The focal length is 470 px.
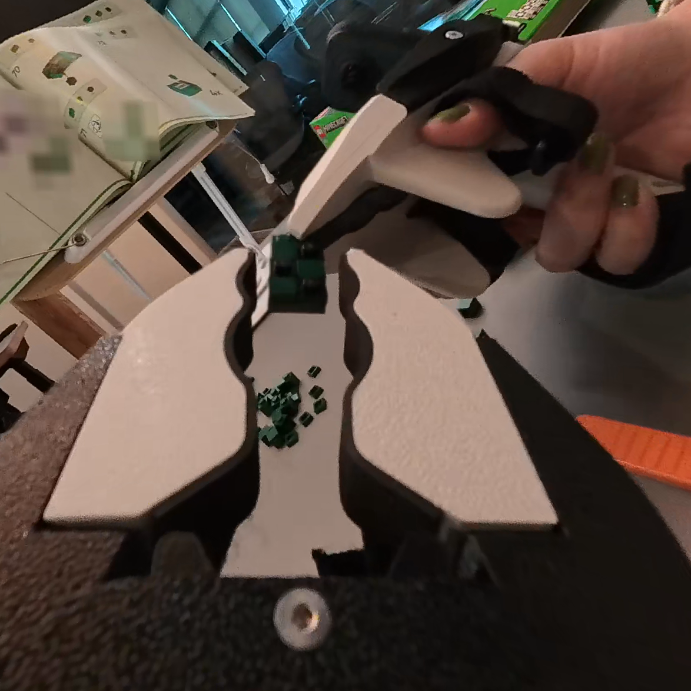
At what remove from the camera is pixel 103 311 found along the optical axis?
3.487 meters

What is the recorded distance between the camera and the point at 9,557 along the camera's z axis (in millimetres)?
58

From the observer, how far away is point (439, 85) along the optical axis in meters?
0.158

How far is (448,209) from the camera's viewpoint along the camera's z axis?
7.42 inches

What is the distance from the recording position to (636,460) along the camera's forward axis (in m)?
0.168

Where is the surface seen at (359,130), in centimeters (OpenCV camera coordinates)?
(0.4, -6.9, 14.5)

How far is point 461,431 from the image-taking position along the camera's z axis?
0.261 feet

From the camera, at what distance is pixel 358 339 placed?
0.326 feet

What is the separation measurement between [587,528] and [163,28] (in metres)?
0.609

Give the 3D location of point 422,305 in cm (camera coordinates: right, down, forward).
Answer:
(1.6, -1.0, 10.6)

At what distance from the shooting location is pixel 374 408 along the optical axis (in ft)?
0.268

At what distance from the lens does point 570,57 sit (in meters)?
0.165

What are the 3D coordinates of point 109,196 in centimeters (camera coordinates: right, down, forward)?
(-21.2, -13.5, 39.2)
